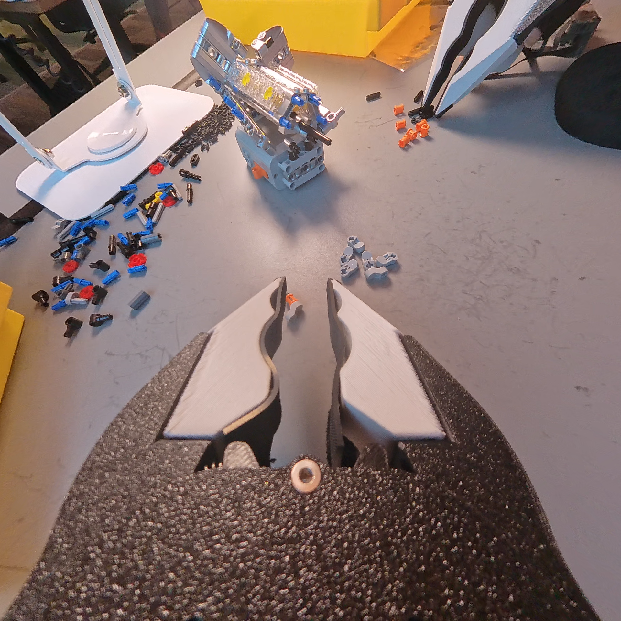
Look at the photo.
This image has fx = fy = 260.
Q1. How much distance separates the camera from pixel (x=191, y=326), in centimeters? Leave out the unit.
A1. 19.6

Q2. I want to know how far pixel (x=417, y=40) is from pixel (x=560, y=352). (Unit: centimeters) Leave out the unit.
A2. 39.3

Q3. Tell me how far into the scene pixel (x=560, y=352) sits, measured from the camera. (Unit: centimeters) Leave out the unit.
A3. 14.9

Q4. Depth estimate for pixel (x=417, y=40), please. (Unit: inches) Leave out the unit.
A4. 12.6

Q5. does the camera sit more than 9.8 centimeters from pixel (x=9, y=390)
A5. Yes.

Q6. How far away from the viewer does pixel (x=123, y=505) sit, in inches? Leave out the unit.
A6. 2.0

